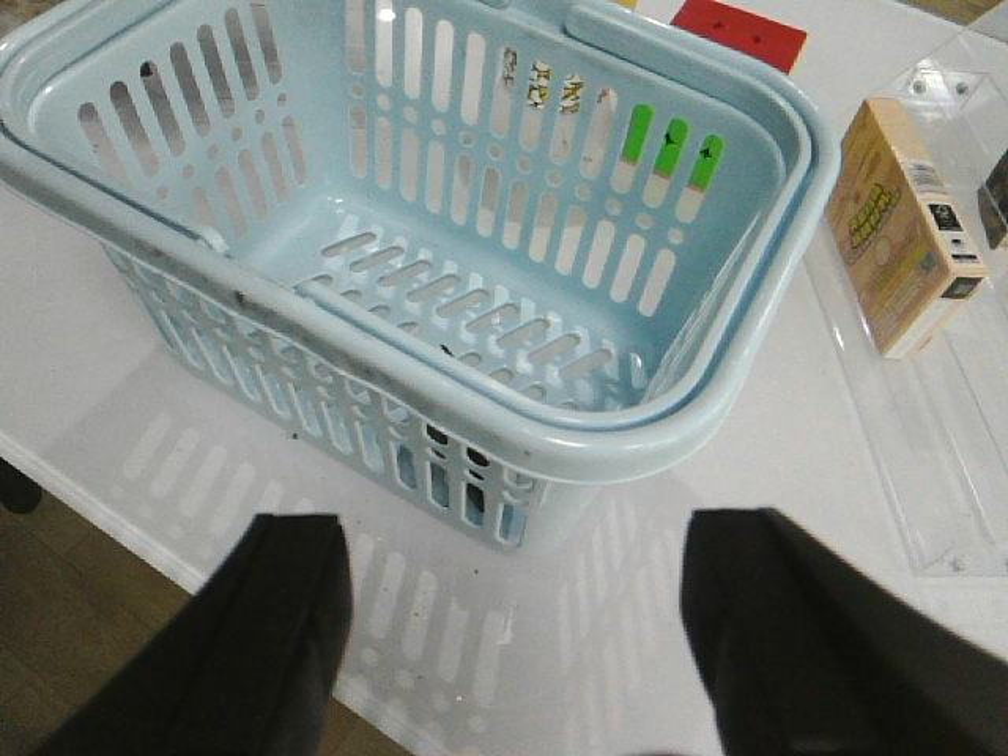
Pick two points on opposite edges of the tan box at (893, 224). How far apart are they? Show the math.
True span ≈ 8.3 cm
Opposite edges: (840, 251), (949, 197)
Span in the image = √((949 − 840)² + (251 − 197)²) = 122 px
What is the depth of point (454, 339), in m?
0.471
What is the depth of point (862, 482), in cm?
45.0
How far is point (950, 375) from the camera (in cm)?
50.1
